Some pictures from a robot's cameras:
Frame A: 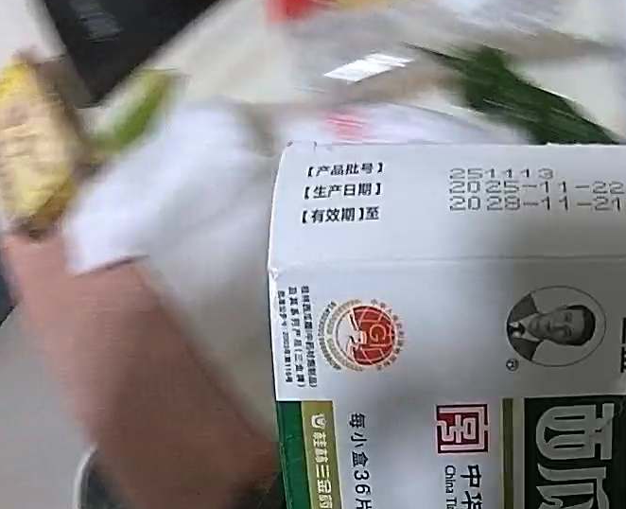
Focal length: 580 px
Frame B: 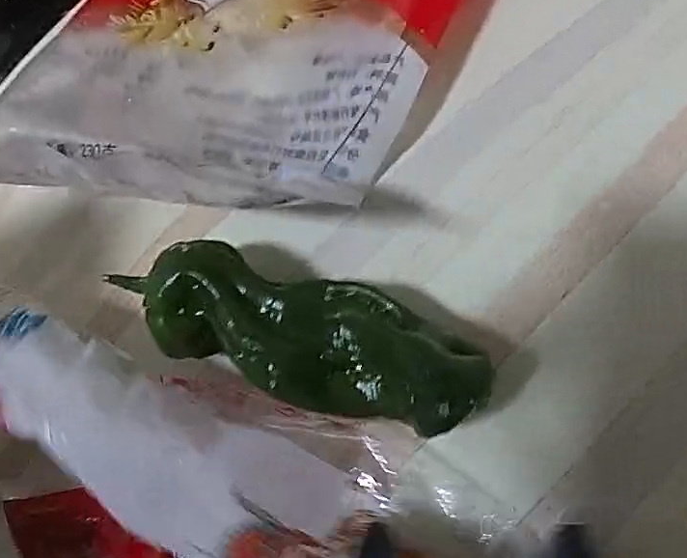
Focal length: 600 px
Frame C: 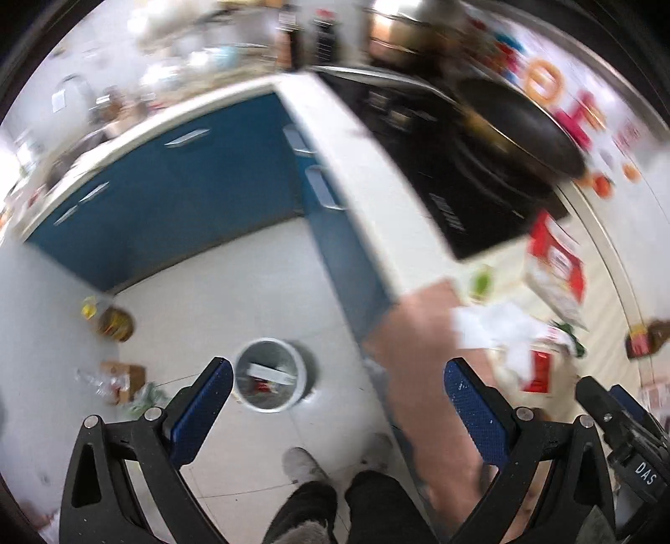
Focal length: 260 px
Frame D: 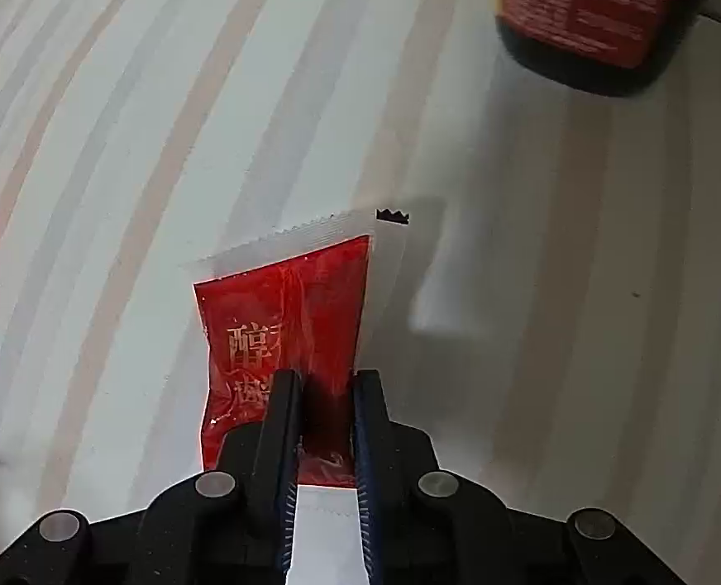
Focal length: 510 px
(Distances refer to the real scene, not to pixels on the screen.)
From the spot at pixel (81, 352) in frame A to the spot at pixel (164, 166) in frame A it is 9 centimetres.
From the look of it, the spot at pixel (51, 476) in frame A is 116 centimetres from the camera.
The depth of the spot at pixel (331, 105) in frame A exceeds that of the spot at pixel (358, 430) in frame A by 16 centimetres.
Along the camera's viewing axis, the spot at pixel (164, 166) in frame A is 27 centimetres out.
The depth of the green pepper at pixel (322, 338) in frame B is 13 centimetres.
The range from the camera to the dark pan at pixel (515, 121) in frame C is 36 centimetres.
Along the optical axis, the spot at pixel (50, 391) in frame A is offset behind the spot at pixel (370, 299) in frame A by 114 centimetres.
